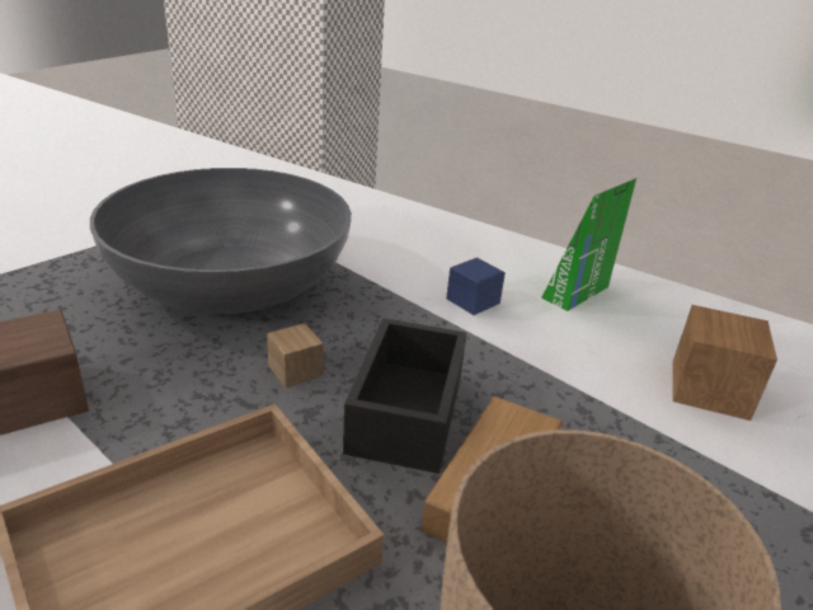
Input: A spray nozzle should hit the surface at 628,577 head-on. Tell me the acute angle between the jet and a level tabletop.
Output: ~5°.
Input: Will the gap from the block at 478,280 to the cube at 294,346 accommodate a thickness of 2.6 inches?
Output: Yep.
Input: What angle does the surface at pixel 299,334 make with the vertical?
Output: ~90°.
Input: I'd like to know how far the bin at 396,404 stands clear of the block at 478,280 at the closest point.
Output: ~3.1 inches.
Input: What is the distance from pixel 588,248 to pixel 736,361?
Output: ~5.5 inches.
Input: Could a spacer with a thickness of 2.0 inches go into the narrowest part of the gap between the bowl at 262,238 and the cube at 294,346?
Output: Nope.
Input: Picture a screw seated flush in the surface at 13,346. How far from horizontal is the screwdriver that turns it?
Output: ~90°.
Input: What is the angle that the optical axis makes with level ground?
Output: ~31°.
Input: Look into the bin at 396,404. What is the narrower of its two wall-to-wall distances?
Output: ~1.7 inches.
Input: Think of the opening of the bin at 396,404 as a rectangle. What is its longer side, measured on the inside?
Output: ~3.1 inches.
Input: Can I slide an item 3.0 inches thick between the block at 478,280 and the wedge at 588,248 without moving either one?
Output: Nope.
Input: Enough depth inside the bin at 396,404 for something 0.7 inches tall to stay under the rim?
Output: Yep.
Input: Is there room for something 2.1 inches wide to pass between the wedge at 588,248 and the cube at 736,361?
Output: Yep.
